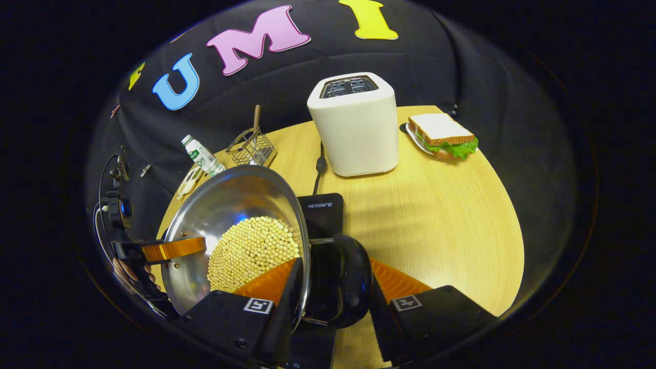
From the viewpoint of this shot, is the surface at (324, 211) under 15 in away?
yes

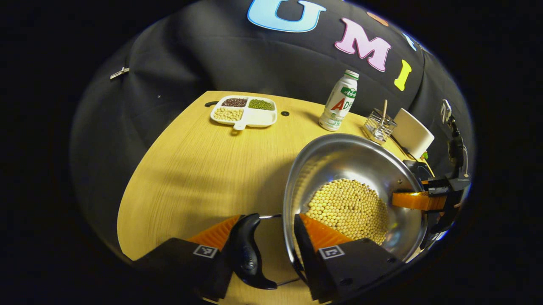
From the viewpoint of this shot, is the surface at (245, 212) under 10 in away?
yes

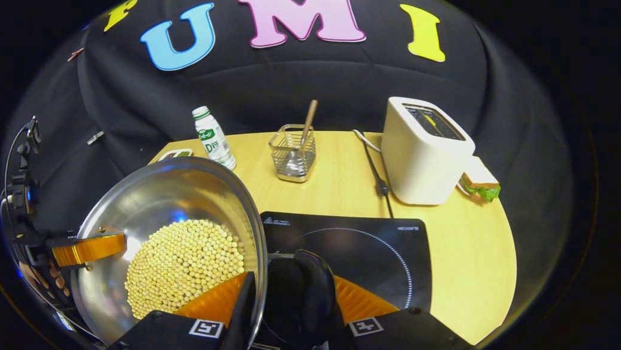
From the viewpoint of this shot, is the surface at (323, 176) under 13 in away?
no

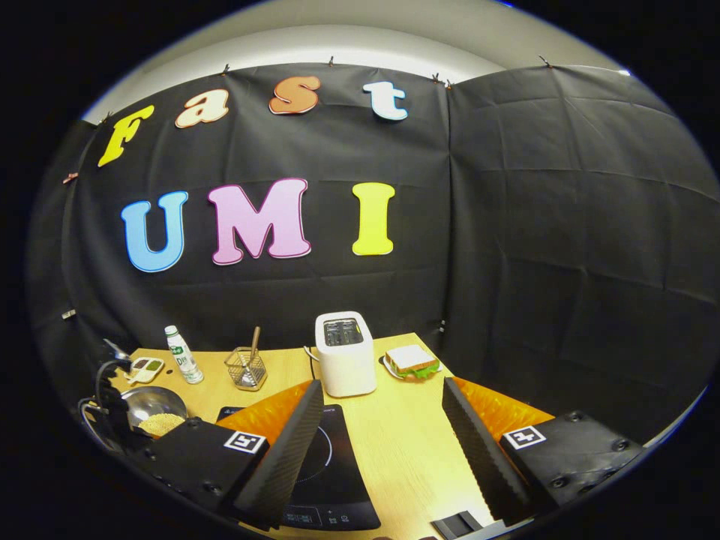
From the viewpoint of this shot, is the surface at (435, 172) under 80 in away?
yes

